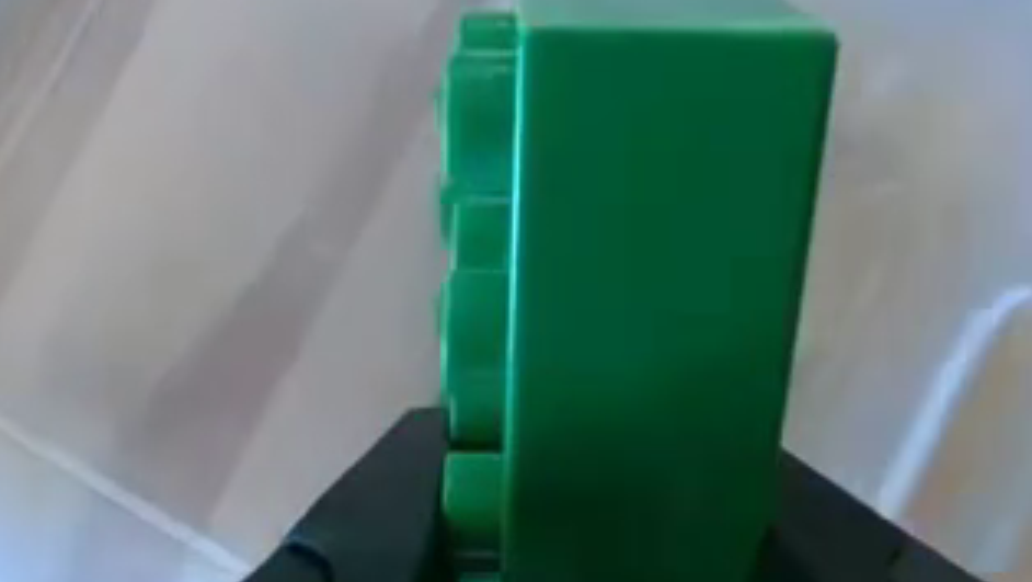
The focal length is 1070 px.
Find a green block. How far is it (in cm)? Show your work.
Position in the image: (649, 337)
Edge pixels: (442, 362), (784, 408)
Apparent span = sqrt((784 - 442)**2 + (408 - 362)**2) = 345 px
True span ~ 2.6 cm
Depth = focal length * true span / apparent span = 1070 * 2.6 / 345 = 8.1 cm
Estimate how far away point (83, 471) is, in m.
0.196
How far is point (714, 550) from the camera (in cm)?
7.9
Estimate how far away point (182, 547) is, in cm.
19.1
